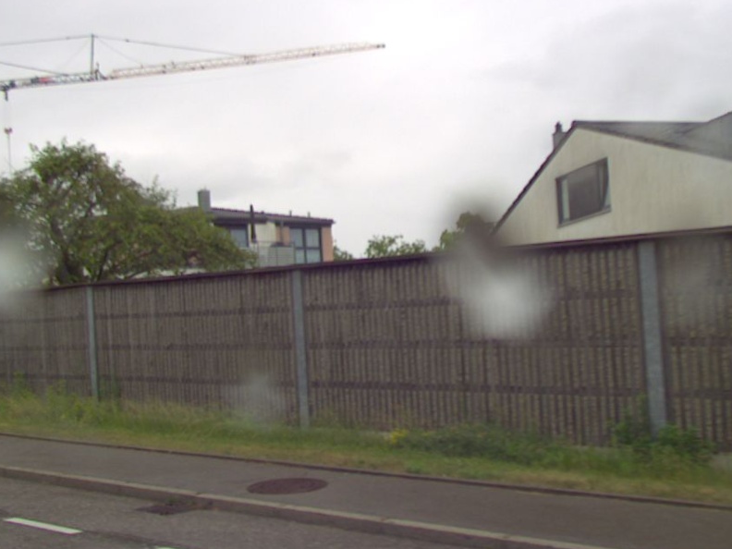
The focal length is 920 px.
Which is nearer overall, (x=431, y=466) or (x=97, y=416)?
(x=431, y=466)

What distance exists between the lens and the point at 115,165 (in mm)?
22332

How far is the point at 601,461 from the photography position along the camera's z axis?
9.13m

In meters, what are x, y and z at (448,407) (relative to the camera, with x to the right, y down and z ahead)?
(0.98, 1.55, 10.96)

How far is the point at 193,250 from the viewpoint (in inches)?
815

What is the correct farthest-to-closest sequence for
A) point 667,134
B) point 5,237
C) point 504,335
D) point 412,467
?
1. point 667,134
2. point 5,237
3. point 504,335
4. point 412,467

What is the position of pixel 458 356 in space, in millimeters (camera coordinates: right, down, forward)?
(1095, 946, 10917)

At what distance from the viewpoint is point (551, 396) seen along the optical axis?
33.3 ft

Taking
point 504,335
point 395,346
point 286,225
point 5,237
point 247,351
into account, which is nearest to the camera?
point 504,335

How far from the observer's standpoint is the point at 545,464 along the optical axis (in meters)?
9.39

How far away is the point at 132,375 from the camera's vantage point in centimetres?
1498

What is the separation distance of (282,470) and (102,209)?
1317 centimetres

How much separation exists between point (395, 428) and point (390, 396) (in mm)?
395

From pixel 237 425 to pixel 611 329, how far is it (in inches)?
197

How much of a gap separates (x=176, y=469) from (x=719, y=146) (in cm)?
1327

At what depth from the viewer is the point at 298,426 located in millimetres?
12474

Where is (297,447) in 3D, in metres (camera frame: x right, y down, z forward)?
(-0.85, 2.08, 11.25)

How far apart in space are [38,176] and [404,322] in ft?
40.8

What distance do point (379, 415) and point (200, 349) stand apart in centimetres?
361

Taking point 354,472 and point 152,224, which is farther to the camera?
point 152,224

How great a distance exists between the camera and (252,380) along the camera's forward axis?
13.2 m

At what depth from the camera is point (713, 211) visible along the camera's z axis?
1864cm

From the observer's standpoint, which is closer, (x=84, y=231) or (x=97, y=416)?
(x=97, y=416)
